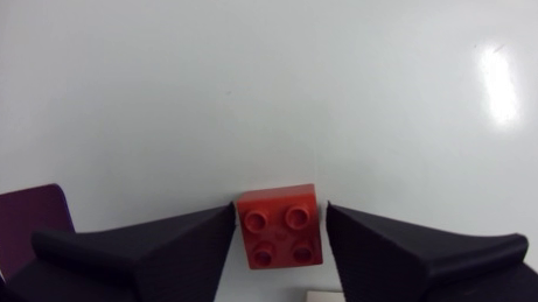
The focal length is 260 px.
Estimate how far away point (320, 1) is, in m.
0.113
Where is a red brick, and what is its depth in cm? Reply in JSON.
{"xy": [281, 231], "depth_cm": 9.8}
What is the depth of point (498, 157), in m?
0.107
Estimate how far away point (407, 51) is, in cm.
11.0
